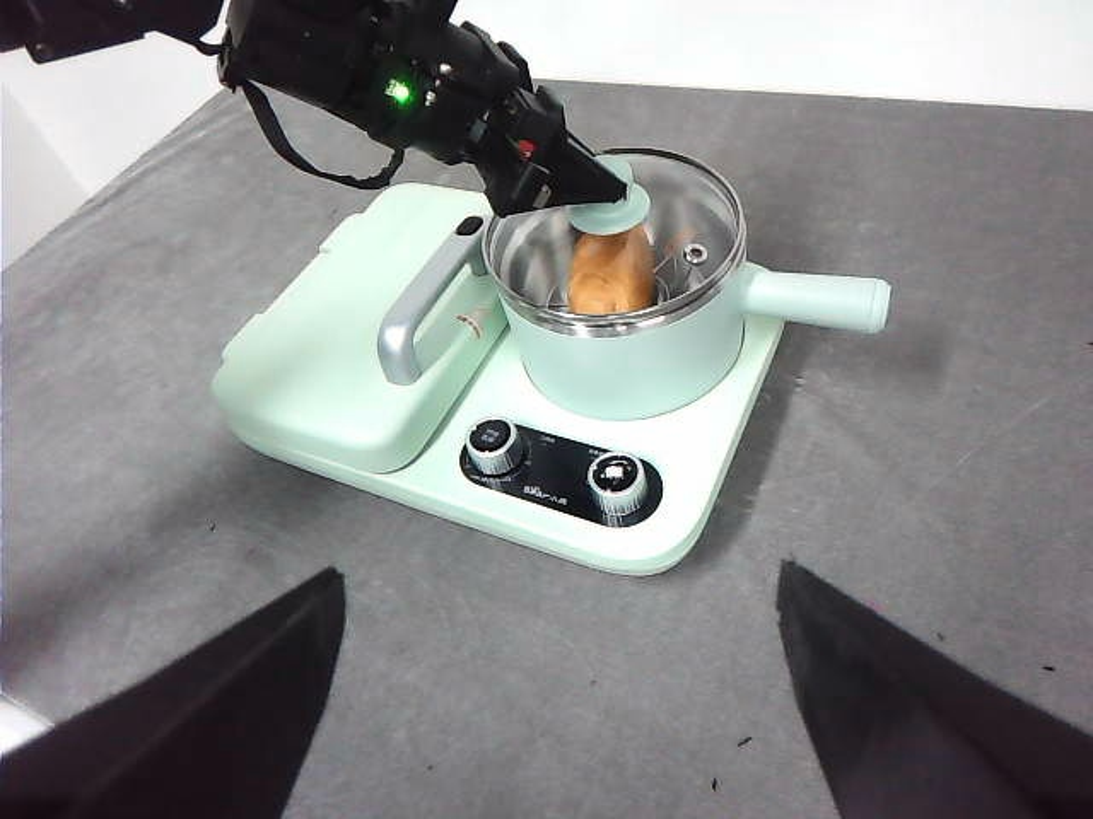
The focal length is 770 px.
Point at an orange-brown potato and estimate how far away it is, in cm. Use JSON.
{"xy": [612, 265], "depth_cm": 46.2}
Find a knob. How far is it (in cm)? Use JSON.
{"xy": [617, 473], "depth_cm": 44.7}
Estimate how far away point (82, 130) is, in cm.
132.8
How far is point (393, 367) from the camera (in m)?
0.493
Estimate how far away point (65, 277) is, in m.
0.812
